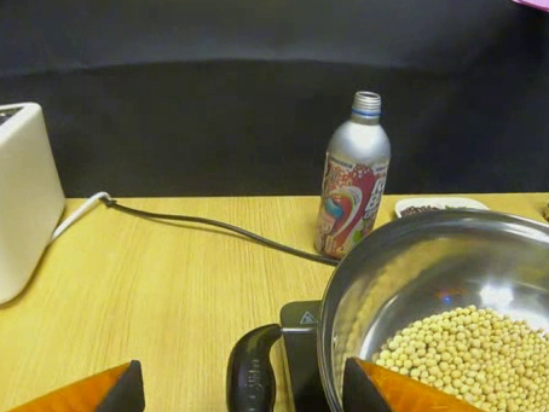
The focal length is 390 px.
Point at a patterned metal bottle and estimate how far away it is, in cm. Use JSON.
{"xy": [359, 143], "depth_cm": 31.9}
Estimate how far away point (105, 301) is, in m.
0.325
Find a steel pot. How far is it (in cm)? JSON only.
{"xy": [440, 260], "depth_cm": 25.8}
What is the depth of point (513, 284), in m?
0.254
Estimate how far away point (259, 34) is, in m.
0.500
